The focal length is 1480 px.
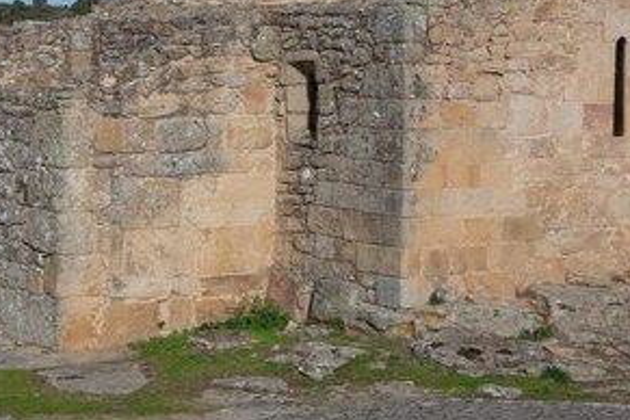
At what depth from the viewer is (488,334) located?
11.0 metres

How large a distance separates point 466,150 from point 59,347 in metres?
3.47

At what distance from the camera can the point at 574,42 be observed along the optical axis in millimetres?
11904

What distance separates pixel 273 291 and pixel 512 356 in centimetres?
265

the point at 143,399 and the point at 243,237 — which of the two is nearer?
the point at 143,399

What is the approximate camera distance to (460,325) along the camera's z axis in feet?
36.4

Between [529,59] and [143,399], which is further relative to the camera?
[529,59]

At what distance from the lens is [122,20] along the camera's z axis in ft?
40.0

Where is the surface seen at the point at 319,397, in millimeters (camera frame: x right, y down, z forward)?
(24, 1201, 9601)

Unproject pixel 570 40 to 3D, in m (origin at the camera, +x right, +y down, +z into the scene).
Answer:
(2.03, -1.36, 11.88)

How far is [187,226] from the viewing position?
1196 cm

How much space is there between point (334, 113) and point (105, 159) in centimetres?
185

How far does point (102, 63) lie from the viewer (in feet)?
39.3

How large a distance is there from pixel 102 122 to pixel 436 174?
2.62 meters

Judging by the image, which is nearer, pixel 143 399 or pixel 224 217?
pixel 143 399

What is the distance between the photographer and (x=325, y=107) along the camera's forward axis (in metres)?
11.8

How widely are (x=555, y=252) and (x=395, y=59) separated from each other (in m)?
2.12

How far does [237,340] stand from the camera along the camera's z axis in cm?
1139

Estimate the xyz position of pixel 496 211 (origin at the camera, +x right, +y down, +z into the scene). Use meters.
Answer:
(1.40, 0.00, 11.56)

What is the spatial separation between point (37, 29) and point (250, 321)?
3.45 meters

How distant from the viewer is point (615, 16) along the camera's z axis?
1214 cm
